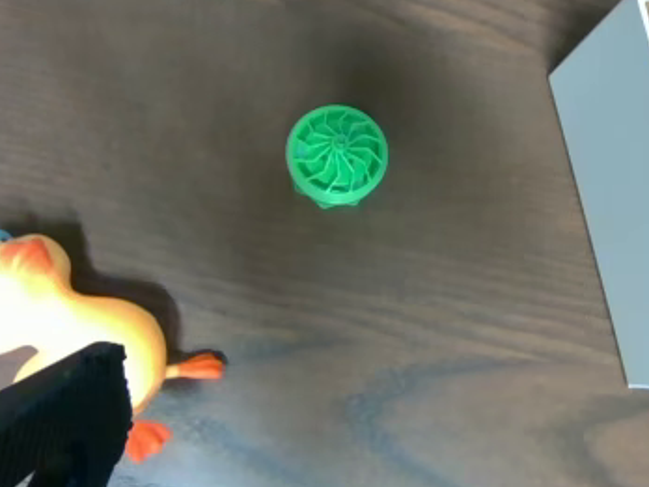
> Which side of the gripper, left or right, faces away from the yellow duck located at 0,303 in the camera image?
right
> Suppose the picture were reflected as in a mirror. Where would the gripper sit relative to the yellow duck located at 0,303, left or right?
left
